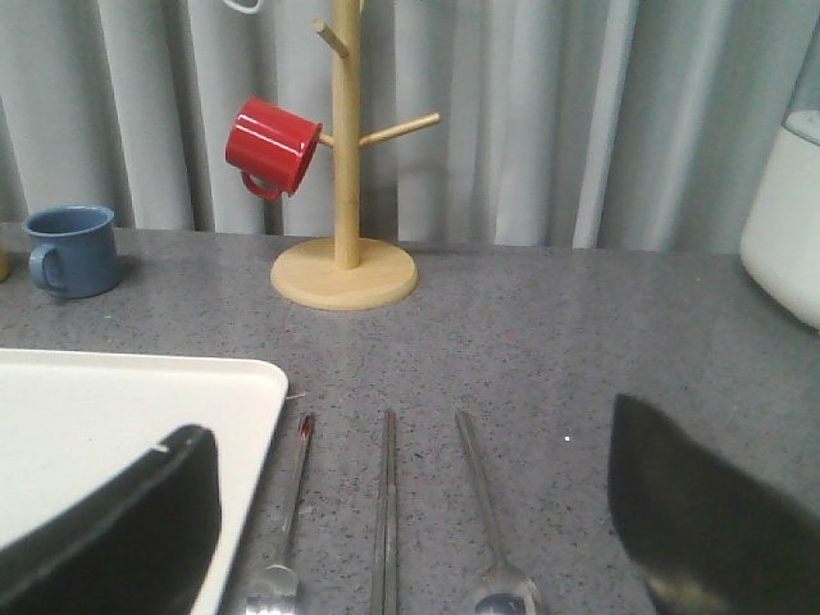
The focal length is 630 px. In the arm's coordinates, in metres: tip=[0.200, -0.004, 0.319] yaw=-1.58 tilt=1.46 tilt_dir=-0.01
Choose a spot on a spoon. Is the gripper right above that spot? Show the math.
Spoon: at (504, 588)
Spot straight below the gripper: below the picture
Gap right in the picture ≈ 0.044 m
Gap up in the picture ≈ 0.138 m
Picture right, in the arm's axes = (cos(yaw), sin(yaw)) = (cos(-1.58), sin(-1.58)) = (-0.009, -1.000)
Picture up, in the arm's axes = (-sin(yaw), cos(yaw)) = (1.000, -0.009)
Move = gap right × picture right + gap up × picture up = 0.044 × (-0.009, -1.000) + 0.138 × (1.000, -0.009) = (0.138, -0.045) m
Target = tip + move = (0.200, -0.004) + (0.138, -0.045) = (0.338, -0.049) m
Distance to move = √(0.138² + (-0.045)²) = 0.145 m
Lined up (within 0.02 m)? 0.145 ≥ 0.02, so no
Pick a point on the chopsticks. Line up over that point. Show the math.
Chopsticks: at (386, 506)
Spot straight below the gripper: below the picture
Gap right in the picture ≈ -0.020 m
Gap up in the picture ≈ 0.191 m
Picture right, in the arm's axes = (cos(yaw), sin(yaw)) = (cos(-1.58), sin(-1.58)) = (-0.009, -1.000)
Picture up, in the arm's axes = (-sin(yaw), cos(yaw)) = (1.000, -0.009)
Move = gap right × picture right + gap up × picture up = -0.020 × (-0.009, -1.000) + 0.191 × (1.000, -0.009) = (0.191, 0.018) m
Target = tip + move = (0.200, -0.004) + (0.191, 0.018) = (0.391, 0.014) m
Distance to move = √(0.191² + 0.018²) = 0.192 m
Lined up to begin with (within 0.02 m)? 0.192 ≥ 0.02, so no
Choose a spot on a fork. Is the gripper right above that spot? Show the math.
Fork: at (292, 492)
Spot straight below the gripper: below the picture
Gap right in the picture ≈ -0.077 m
Gap up in the picture ≈ 0.199 m
Picture right, in the arm's axes = (cos(yaw), sin(yaw)) = (cos(-1.58), sin(-1.58)) = (-0.009, -1.000)
Picture up, in the arm's axes = (-sin(yaw), cos(yaw)) = (1.000, -0.009)
Move = gap right × picture right + gap up × picture up = -0.077 × (-0.009, -1.000) + 0.199 × (1.000, -0.009) = (0.200, 0.075) m
Target = tip + move = (0.200, -0.004) + (0.200, 0.075) = (0.400, 0.071) m
Distance to move = √(0.200² + 0.075²) = 0.214 m
Lined up (within 0.02 m)? 0.214 ≥ 0.02, so no
